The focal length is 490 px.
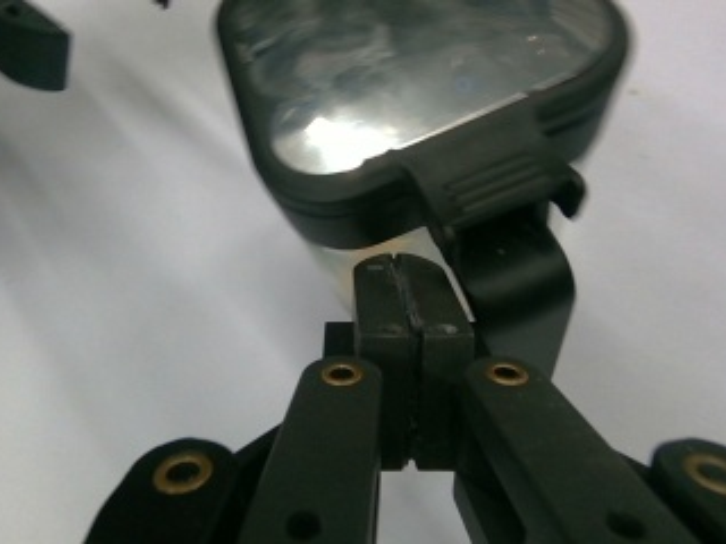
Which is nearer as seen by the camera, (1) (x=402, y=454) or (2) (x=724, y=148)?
(1) (x=402, y=454)

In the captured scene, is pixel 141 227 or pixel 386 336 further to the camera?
pixel 141 227

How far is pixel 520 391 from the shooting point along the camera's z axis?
0.217 ft

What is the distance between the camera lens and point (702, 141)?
170 mm

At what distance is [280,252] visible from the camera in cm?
18.8

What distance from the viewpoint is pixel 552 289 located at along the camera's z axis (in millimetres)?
90

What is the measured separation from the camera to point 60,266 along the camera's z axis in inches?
8.25

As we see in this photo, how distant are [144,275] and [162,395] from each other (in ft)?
0.169

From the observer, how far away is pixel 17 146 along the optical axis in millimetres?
249

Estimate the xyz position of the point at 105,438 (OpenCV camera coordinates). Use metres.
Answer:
(-0.091, 0.059, 0.172)

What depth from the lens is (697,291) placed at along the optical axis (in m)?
0.150

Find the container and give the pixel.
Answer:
(420, 103)

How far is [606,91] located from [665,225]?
87mm

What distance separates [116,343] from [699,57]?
0.246m

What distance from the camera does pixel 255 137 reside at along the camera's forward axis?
0.336ft

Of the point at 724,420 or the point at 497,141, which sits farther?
the point at 724,420

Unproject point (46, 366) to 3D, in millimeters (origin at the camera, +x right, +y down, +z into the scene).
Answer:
(-124, 37, 190)
